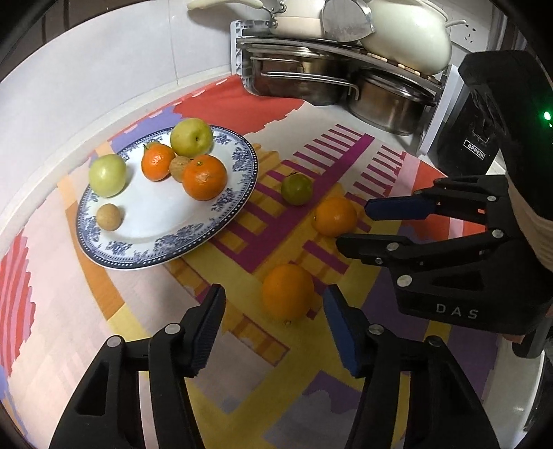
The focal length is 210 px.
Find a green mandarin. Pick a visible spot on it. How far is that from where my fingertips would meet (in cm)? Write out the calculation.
Where the fingertips would meet: pixel (273, 289), depth ≈ 13.1 cm
Green mandarin: pixel (296, 189), depth ≈ 17.8 cm
Ahead = object depth − fingertip depth = 17.8 − 13.1 = 4.7 cm
Right of the fingertips ≈ 2.0 cm
Down from the fingertips ≈ -7.3 cm
Total distance = √(ahead² + right² + down²) = √(4.7² + 2.0² + (-7.3)²) = 8.9 cm
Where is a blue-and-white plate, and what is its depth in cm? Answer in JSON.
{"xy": [221, 221], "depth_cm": 16.4}
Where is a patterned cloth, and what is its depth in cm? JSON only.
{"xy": [138, 328], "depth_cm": 12.3}
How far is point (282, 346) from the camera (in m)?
0.125
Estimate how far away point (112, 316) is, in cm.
12.4
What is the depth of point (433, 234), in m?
0.180
